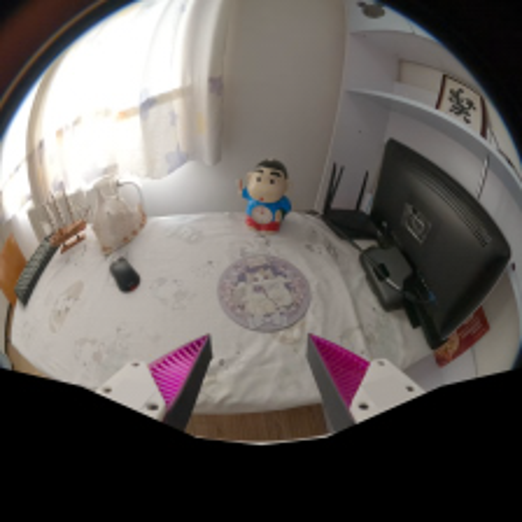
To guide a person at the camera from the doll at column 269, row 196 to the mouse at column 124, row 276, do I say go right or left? Left.
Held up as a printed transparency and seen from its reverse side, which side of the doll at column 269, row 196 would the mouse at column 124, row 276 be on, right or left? Right.
